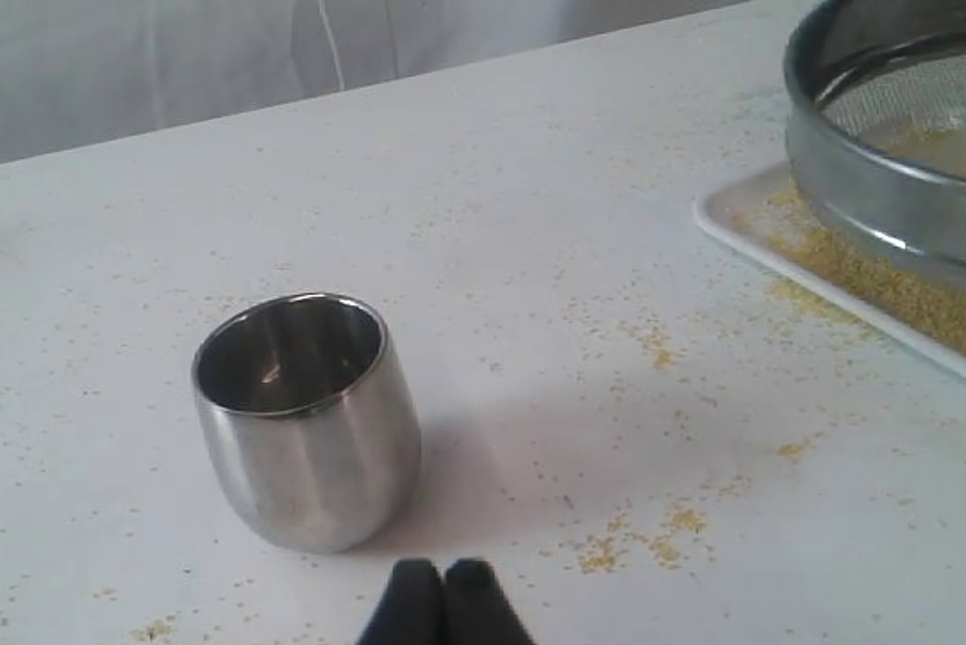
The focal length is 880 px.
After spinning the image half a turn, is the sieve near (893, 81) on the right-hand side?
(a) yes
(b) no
b
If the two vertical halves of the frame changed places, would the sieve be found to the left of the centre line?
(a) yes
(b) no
a
